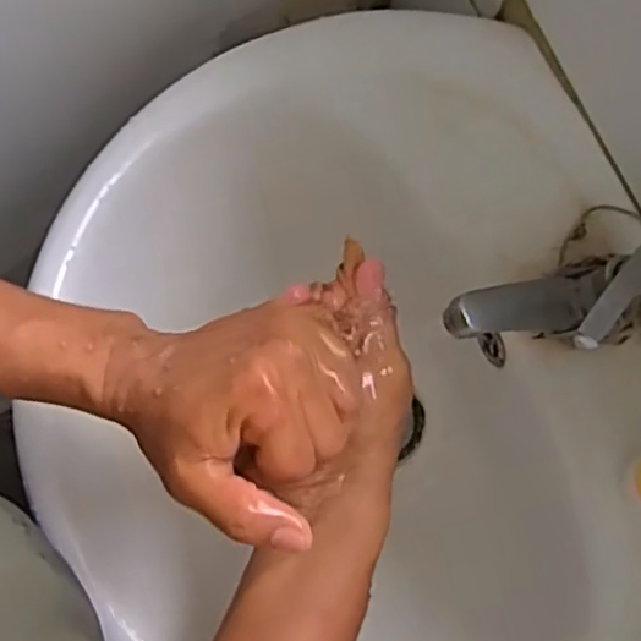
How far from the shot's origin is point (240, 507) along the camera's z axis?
299mm

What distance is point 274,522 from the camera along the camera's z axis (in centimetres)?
29.9

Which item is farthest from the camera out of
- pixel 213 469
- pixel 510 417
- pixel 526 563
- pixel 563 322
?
pixel 510 417

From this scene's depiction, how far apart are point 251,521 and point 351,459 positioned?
0.324 feet

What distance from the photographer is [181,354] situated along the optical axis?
33.9 centimetres

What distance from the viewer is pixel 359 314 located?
0.390m

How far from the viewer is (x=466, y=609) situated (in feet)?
1.636

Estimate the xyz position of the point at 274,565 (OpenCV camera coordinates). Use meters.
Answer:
(-0.022, 0.119, 0.368)

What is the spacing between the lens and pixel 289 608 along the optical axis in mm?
354

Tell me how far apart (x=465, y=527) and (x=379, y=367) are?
209mm

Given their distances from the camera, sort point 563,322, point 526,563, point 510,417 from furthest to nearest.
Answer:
point 510,417
point 526,563
point 563,322

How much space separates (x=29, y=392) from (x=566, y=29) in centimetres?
49.6

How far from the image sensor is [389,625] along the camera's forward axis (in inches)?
20.25

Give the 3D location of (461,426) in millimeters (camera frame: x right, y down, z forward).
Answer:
(105, 80, 578)

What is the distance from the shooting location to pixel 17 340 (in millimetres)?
334

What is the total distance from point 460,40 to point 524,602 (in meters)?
0.356

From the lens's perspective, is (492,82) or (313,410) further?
(492,82)

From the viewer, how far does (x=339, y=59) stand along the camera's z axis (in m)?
0.508

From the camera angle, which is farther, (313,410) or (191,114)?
(191,114)

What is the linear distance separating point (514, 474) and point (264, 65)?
0.320 m

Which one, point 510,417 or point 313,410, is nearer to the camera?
point 313,410

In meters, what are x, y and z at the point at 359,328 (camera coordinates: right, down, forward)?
(0.019, 0.005, 0.391)

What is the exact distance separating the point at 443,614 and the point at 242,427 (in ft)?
0.891
